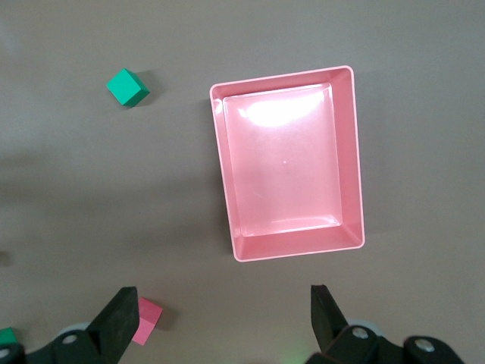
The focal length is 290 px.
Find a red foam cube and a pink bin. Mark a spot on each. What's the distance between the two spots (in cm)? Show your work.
Red foam cube: pixel (150, 312), depth ≈ 64.8 cm
Pink bin: pixel (286, 127), depth ≈ 59.5 cm
Offset across the image ≈ 49.8 cm
Depth offset = 64.8 - 59.5 = 5.3 cm
Distance = sqrt(offset across the image^2 + depth offset^2) = sqrt(49.8^2 + 5.3^2) = 50.1 cm
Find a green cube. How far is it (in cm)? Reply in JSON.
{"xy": [126, 87], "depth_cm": 54.2}
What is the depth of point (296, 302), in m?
0.666
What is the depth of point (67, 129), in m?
0.611
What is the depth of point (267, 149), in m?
0.605
